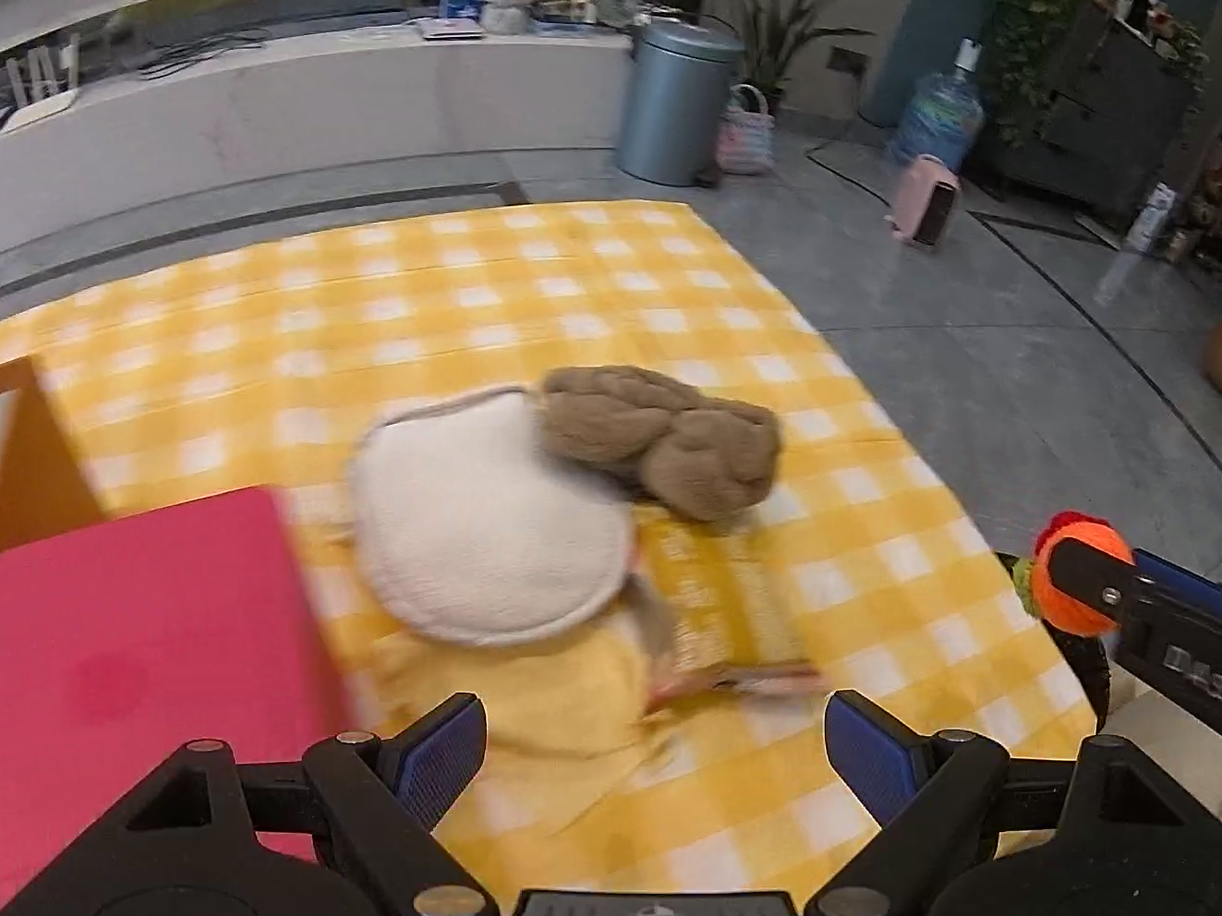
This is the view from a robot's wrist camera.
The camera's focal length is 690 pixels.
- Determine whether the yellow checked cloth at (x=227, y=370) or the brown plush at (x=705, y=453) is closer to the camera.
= brown plush
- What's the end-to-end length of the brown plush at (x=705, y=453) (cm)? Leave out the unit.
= 11.4
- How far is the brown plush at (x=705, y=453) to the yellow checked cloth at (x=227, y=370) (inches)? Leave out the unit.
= 11.6
